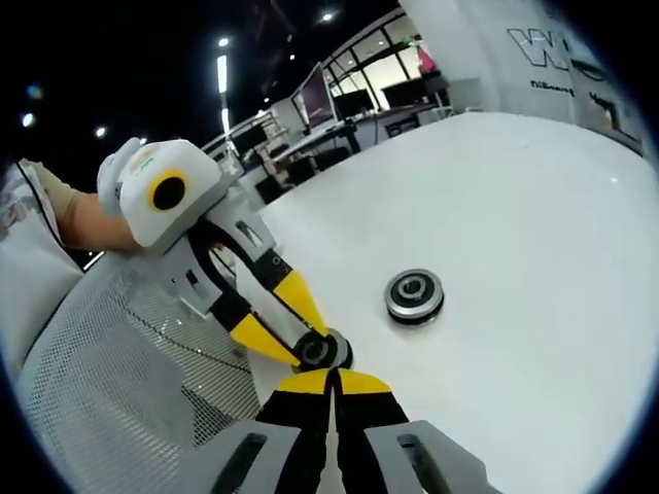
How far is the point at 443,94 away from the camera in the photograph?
1601 mm

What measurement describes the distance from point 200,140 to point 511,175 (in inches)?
204.19

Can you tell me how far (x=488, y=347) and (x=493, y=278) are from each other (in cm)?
5.9

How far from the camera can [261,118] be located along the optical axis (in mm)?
3846

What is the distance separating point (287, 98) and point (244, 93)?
117.2cm

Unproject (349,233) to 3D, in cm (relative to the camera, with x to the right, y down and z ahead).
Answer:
(2.2, -3.6, 27.4)

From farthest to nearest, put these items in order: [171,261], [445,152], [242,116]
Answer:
[242,116], [445,152], [171,261]

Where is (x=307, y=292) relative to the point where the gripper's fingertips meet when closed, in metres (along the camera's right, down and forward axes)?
(-0.020, -0.042, 0.014)

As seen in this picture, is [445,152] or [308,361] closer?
[308,361]

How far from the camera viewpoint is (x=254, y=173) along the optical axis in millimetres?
3100

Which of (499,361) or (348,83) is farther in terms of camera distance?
(348,83)

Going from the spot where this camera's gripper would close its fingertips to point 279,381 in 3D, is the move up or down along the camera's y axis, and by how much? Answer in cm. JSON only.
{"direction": "down", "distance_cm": 3.2}

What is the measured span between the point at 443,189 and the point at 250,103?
15.846ft

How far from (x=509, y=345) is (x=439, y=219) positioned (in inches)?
6.22

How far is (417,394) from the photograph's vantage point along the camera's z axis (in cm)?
10.3

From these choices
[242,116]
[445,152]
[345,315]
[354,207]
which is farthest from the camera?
[242,116]

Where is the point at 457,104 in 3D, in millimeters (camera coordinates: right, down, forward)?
(1314, -1647, 1553)

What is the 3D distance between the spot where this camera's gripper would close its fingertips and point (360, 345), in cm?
2.8

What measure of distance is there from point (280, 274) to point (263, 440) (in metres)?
0.105

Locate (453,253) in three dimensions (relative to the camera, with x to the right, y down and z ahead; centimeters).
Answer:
(10.8, -0.7, 17.4)

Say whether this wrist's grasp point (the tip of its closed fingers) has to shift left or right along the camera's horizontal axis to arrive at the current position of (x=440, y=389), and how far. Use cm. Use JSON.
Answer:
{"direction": "right", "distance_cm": 5.8}

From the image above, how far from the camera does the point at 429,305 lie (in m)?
0.128

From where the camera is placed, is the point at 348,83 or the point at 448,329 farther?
the point at 348,83

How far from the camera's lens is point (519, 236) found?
0.484ft

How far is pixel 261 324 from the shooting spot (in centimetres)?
13.0

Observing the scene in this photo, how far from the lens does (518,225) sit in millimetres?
156

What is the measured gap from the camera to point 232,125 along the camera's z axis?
371.0 cm
